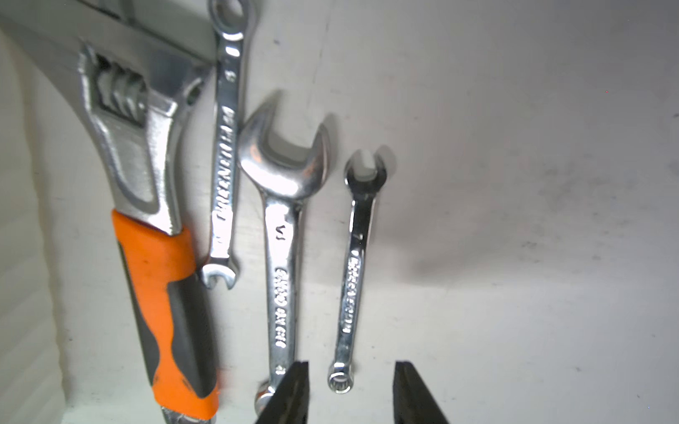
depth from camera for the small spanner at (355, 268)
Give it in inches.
Approximately 4.4 in

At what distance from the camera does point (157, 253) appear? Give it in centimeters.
Approximately 9.7 cm

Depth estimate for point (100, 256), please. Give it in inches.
Approximately 4.4 in

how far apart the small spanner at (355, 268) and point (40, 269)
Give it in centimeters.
Approximately 12.7 cm

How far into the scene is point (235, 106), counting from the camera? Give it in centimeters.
Approximately 8.7 cm

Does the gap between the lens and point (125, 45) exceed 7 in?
No

